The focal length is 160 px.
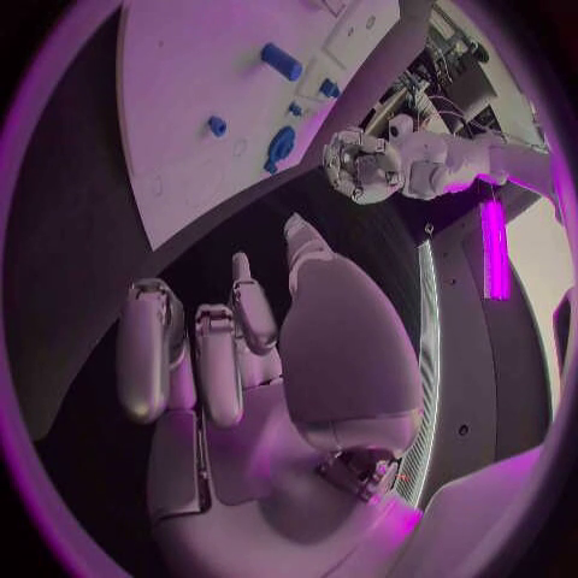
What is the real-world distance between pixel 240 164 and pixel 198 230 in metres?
0.128

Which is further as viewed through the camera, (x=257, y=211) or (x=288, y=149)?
(x=257, y=211)

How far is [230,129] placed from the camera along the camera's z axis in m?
0.146

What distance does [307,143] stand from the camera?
13.54 inches

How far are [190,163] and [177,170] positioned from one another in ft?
0.055

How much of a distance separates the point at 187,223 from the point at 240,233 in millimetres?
157

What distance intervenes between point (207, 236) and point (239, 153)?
157 mm

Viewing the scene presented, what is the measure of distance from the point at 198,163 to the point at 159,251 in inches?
5.17

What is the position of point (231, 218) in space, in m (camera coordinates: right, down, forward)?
(-0.117, -0.124, 0.336)

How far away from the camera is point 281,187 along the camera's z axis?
0.450m

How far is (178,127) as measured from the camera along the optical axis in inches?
3.75

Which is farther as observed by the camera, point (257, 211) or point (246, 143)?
point (257, 211)

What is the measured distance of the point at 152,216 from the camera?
0.139m

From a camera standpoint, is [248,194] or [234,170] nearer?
[234,170]

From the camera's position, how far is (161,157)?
0.335ft

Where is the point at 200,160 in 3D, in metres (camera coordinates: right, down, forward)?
(-0.095, -0.116, 0.147)

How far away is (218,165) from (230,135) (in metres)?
0.037

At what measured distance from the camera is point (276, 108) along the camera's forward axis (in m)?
0.171

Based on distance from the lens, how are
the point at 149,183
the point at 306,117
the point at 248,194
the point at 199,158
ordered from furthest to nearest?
1. the point at 248,194
2. the point at 306,117
3. the point at 199,158
4. the point at 149,183

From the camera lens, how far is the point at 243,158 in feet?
0.688

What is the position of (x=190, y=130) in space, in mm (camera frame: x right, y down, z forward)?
(-87, -117, 108)

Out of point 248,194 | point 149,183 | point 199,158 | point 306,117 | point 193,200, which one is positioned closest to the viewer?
point 149,183

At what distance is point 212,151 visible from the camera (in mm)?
151
